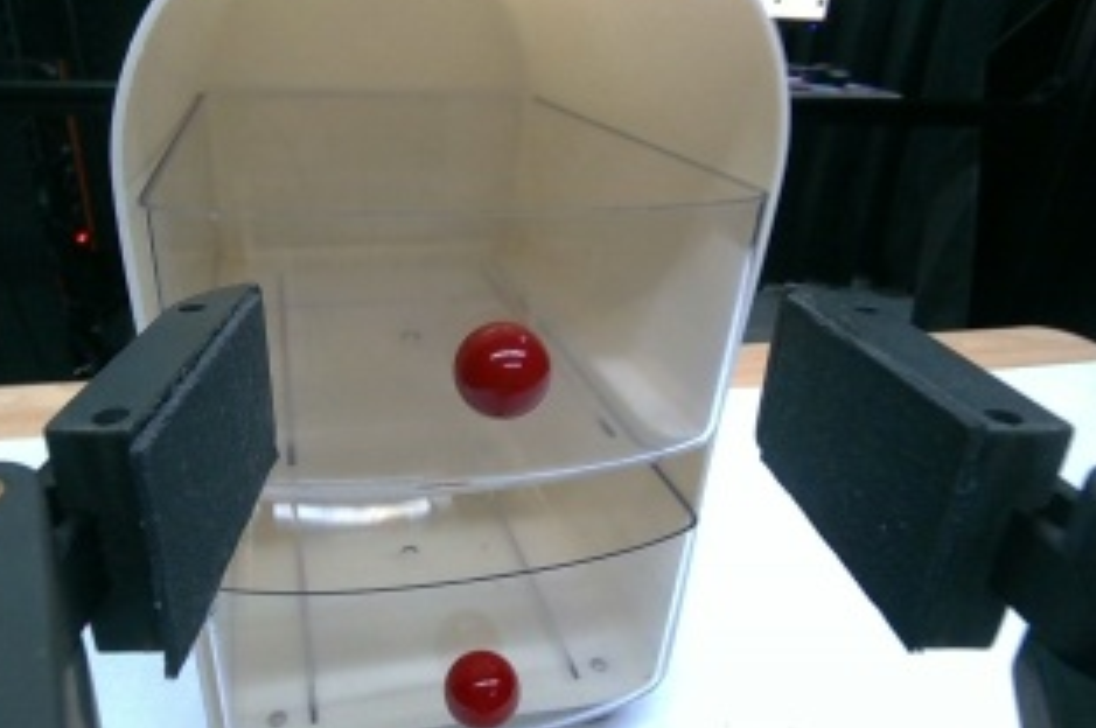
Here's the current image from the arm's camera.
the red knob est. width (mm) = 17
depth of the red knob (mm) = 131
